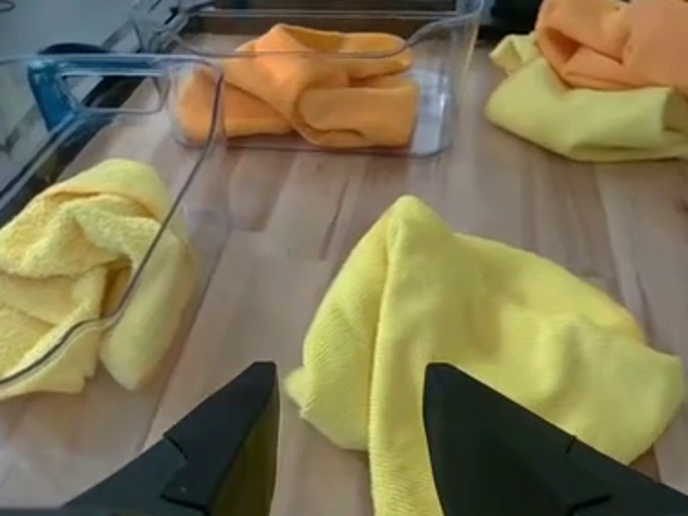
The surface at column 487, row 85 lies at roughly 549 mm from the camera.
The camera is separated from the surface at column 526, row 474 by 67 mm.
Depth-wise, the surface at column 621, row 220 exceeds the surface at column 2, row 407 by 106 mm.
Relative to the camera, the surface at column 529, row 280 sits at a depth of 320 mm.
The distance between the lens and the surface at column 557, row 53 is 494 mm.
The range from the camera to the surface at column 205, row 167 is 461 mm.
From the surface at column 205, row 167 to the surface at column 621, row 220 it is 299 mm.
